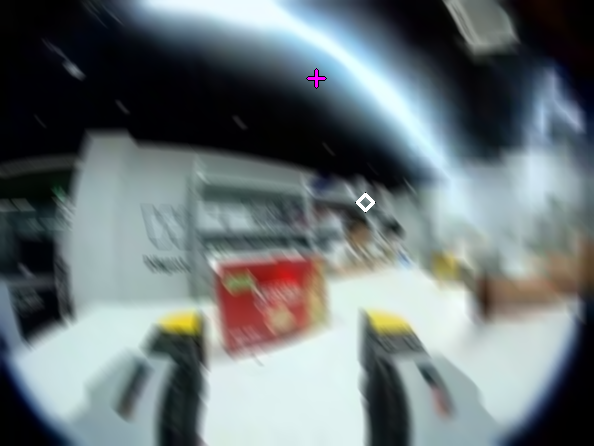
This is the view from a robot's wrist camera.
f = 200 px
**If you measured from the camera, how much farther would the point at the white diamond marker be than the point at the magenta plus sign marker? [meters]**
2.02 m

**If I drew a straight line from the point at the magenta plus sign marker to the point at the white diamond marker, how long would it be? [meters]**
2.61 m

